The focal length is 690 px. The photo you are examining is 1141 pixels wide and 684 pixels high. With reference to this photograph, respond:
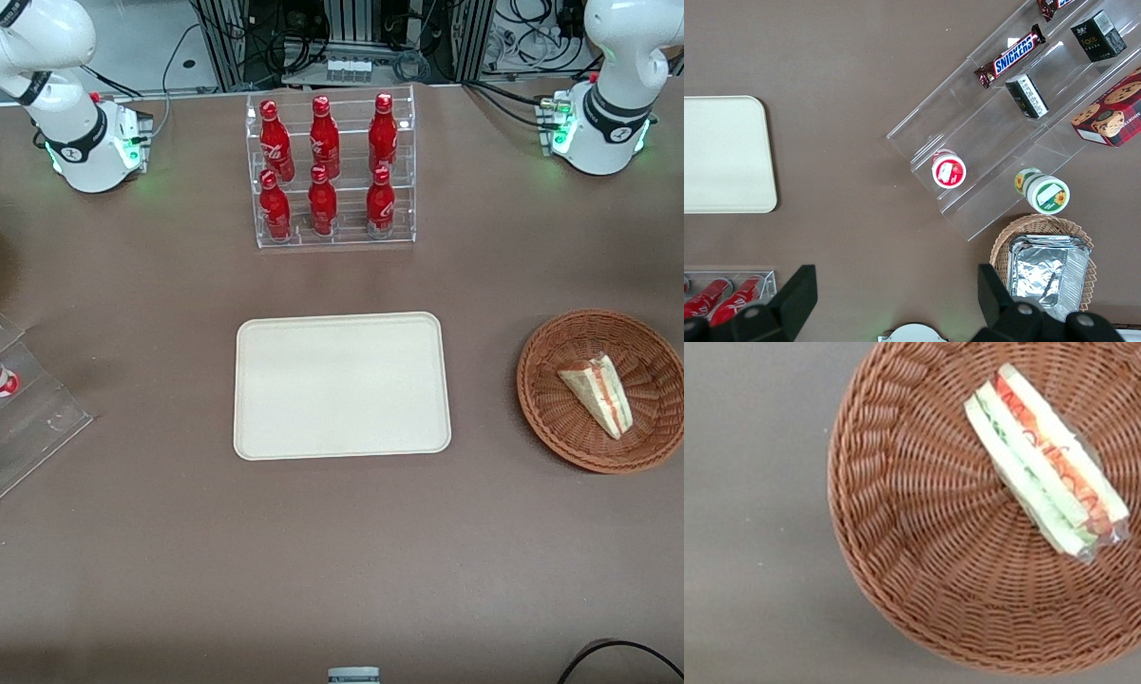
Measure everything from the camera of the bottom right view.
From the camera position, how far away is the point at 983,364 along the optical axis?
0.517 m

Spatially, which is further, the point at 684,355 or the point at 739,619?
the point at 739,619

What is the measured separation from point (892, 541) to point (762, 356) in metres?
0.171

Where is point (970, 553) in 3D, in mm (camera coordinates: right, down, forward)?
(47, 33, 551)

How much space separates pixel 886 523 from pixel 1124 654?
0.751ft

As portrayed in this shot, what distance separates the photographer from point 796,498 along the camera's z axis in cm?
56.5

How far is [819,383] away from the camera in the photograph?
543 millimetres

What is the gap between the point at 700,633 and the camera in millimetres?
601

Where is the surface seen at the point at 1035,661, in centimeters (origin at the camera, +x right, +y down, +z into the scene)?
(9.6, 11.6, 52.2)

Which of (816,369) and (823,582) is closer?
(816,369)

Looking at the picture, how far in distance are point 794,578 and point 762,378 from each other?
0.531 ft

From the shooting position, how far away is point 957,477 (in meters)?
0.533

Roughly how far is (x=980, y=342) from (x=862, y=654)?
27.5cm

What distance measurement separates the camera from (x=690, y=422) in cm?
56.1

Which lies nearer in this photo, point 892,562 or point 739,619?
point 892,562

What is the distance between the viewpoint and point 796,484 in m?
0.563

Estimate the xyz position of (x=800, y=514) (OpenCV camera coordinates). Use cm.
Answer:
(-9.0, 0.2, 56.8)

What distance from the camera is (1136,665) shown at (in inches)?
22.23

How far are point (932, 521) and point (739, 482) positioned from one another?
15.8 centimetres

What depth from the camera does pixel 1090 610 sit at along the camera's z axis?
0.538m

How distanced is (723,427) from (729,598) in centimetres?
14.2
